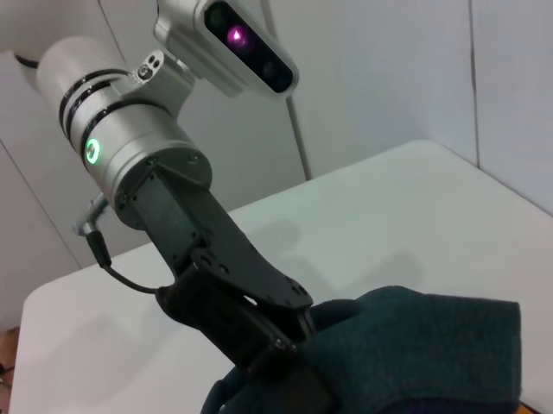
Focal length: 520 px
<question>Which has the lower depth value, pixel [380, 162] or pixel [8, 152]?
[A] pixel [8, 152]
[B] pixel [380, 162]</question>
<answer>[B]</answer>
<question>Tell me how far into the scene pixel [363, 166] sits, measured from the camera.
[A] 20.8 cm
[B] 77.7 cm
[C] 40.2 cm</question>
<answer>[B]</answer>
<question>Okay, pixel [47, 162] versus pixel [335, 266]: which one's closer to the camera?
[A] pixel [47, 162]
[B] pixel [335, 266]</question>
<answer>[B]</answer>
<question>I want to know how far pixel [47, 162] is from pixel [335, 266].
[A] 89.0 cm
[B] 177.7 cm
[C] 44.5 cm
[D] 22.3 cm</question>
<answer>[A]</answer>
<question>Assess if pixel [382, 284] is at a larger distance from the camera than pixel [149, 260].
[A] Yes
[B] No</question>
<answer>[B]</answer>
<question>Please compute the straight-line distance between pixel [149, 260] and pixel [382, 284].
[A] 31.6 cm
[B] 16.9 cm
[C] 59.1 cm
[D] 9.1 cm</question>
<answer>[A]</answer>
